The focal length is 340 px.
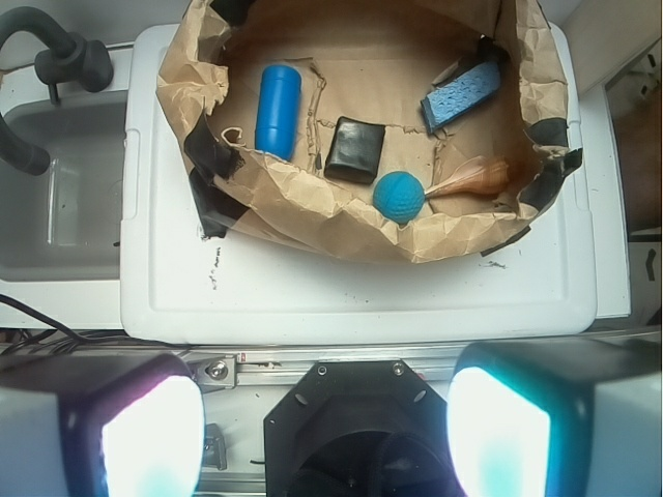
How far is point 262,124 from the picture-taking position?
269 mm

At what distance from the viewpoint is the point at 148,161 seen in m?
0.293

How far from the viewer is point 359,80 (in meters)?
0.297

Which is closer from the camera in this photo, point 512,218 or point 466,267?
point 512,218

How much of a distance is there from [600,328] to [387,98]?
27.9cm

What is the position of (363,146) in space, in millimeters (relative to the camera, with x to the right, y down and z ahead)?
(39, -86, 274)

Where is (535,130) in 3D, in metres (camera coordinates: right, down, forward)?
(0.129, -0.072, 0.193)

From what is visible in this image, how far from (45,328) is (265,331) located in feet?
0.699

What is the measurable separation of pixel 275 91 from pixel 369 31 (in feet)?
0.345

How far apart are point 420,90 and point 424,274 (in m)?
0.162

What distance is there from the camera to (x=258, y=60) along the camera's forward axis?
298 mm

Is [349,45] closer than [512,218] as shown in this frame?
No

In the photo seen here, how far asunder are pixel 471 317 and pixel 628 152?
242 mm

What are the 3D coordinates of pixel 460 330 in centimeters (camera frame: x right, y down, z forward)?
(12.0, 6.4, 27.9)

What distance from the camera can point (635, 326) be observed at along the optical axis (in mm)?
290

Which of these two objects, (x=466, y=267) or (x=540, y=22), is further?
(x=466, y=267)

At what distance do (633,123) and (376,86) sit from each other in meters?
0.261

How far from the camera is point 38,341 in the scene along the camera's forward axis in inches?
11.96

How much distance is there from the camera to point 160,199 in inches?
11.46

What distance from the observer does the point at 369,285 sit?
0.927 ft

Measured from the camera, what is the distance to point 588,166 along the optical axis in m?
0.290
